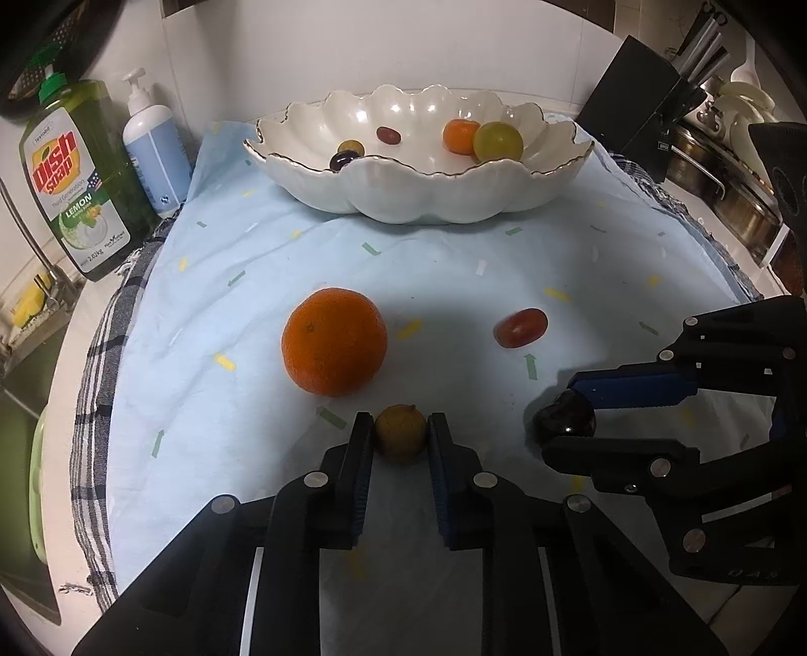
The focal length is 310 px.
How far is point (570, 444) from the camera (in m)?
0.094
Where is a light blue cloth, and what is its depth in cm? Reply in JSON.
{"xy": [615, 272], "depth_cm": 17.8}
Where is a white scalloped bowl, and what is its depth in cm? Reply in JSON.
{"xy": [413, 180], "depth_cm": 13.6}
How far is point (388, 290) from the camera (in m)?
0.170
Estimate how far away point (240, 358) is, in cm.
14.5
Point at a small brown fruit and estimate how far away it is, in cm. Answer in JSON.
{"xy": [399, 424], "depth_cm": 11.0}
